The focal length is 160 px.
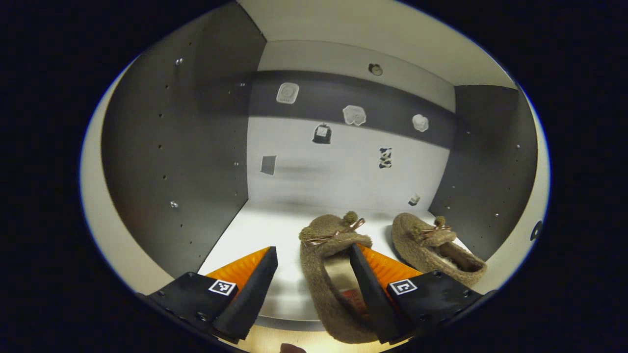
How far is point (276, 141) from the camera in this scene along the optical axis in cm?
29.4

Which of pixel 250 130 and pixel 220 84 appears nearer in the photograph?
pixel 220 84

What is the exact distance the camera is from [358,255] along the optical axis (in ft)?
0.393

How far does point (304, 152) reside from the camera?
12.08 inches

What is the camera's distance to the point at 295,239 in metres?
0.239

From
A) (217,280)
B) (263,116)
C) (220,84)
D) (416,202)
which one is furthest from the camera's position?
(416,202)

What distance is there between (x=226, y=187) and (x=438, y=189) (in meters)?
0.512

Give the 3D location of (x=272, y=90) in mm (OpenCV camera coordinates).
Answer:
(-75, -187, 244)

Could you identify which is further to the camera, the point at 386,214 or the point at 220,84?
the point at 386,214

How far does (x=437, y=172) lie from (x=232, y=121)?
0.496 meters

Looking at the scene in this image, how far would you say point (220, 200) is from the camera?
0.688 ft

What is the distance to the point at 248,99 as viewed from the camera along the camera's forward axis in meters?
0.245

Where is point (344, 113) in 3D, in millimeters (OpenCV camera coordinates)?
(60, -141, 269)

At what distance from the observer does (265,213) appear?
11.75 inches

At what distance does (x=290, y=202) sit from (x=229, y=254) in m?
0.200

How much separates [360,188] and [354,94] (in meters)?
0.229

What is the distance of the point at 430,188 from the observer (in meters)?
0.357

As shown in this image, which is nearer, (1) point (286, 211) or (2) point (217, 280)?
(2) point (217, 280)

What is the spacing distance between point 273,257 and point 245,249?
0.095 meters

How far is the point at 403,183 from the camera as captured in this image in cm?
34.6

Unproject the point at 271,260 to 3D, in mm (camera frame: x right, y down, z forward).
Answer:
(-38, 85, 125)

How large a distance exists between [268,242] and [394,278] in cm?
19.4

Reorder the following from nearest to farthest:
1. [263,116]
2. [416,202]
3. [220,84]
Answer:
1. [220,84]
2. [263,116]
3. [416,202]
